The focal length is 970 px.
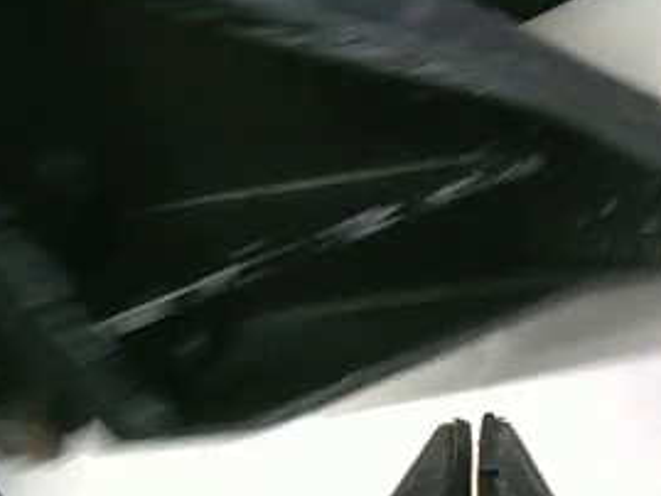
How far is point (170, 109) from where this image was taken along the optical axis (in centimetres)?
9.4

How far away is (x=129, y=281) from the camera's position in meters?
0.104

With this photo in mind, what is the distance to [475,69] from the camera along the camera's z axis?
0.284 feet

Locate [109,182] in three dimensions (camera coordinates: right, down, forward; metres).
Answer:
(-0.021, -0.006, 0.101)

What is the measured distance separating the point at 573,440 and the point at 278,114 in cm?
28.5

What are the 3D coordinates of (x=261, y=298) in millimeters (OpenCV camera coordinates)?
(-8, 6, 114)

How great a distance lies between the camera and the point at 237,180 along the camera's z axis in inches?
4.02

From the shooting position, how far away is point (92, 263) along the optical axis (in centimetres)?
10.3

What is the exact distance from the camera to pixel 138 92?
0.303 feet

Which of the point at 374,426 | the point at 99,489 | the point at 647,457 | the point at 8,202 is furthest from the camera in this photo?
the point at 99,489

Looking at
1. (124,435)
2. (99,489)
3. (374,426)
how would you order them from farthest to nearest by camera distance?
(99,489), (374,426), (124,435)

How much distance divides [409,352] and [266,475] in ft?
1.013

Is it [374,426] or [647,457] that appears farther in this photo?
[374,426]

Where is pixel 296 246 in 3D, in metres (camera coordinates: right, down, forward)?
(-0.003, 0.000, 0.103)

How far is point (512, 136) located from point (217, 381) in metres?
0.046

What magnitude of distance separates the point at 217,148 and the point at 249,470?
1.093 ft

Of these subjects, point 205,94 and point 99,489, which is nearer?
point 205,94

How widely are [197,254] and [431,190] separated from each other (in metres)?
0.025

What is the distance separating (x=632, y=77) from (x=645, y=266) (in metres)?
0.022

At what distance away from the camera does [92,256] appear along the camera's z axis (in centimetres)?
10.2

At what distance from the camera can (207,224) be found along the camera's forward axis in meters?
0.104

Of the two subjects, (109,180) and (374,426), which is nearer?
(109,180)

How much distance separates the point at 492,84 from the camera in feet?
0.288
